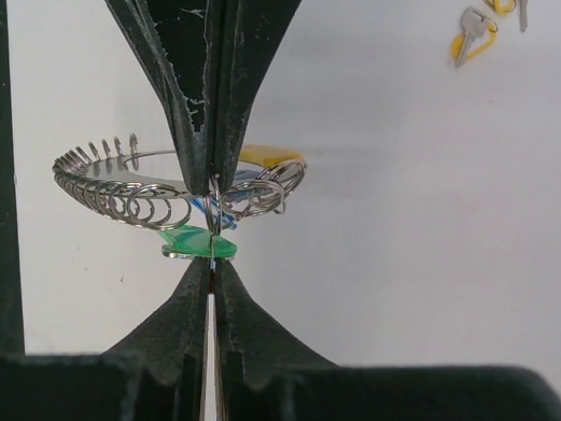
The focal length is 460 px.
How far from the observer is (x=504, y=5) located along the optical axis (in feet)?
1.462

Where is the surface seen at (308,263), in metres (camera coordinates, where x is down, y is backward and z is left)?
(0.044, -0.395, -0.022)

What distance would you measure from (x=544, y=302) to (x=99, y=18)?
51.4cm

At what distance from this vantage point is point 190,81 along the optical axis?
0.349 feet

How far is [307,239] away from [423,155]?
13.4 cm

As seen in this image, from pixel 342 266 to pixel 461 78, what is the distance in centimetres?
20.0

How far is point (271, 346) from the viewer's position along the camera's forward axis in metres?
0.083

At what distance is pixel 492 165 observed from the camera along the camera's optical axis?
0.470 m

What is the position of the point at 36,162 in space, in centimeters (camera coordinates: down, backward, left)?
(-3.2, -28.9, 16.2)

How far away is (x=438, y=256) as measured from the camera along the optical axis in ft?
1.499

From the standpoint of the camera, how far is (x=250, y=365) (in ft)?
0.233

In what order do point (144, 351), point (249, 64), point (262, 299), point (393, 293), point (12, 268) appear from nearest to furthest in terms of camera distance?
point (144, 351) < point (249, 64) < point (12, 268) < point (262, 299) < point (393, 293)

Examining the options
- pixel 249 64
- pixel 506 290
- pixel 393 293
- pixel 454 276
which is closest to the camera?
pixel 249 64

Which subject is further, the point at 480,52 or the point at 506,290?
the point at 506,290

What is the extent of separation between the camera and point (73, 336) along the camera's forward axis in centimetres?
31.5

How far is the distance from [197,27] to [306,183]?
0.289m

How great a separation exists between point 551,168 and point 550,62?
103mm

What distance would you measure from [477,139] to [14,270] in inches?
16.20

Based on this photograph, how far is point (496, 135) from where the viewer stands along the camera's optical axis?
46.8 cm

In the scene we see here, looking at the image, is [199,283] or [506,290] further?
[506,290]

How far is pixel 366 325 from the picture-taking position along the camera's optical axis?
431 millimetres

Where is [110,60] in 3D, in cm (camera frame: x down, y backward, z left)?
(-10.2, -30.3, 11.6)
